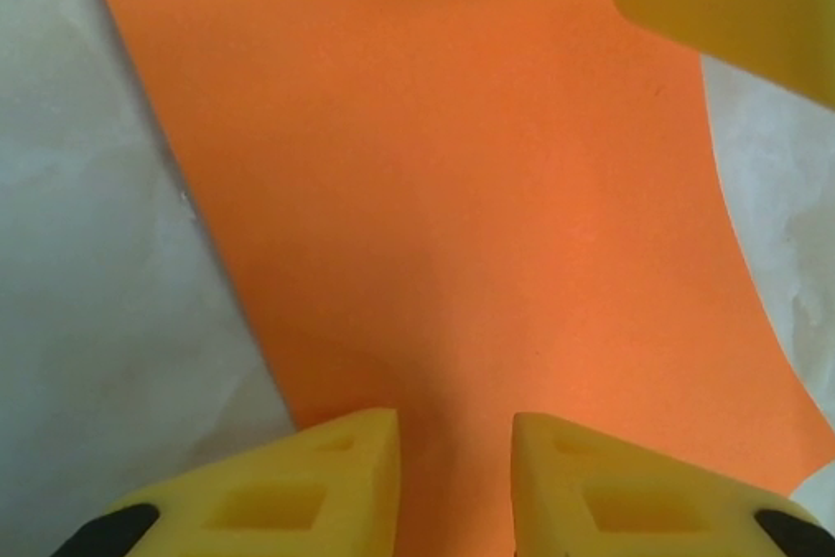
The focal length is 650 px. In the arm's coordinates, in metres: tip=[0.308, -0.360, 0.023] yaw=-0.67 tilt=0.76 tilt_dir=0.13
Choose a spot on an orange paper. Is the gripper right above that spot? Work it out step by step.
Orange paper: pixel (448, 167)
Spot straight below the gripper: (433, 431)
Error right in the picture ≈ 0.001 m
Error up in the picture ≈ 0.041 m
Picture right, in the arm's axes = (cos(yaw), sin(yaw)) = (cos(-0.67), sin(-0.67)) = (0.784, -0.621)
Picture up, in the arm's axes = (-sin(yaw), cos(yaw)) = (0.621, 0.784)
Move = error right × picture right + error up × picture up = 0.001 × (0.784, -0.621) + 0.041 × (0.621, 0.784) = (0.026, 0.032) m
Goal = tip + move = (0.308, -0.360) + (0.026, 0.032) = (0.334, -0.328) m
Length of the move = √(0.026² + 0.032²) = 0.041 m
Lined up (within 0.02 m)? 0.041 ≥ 0.02, so no
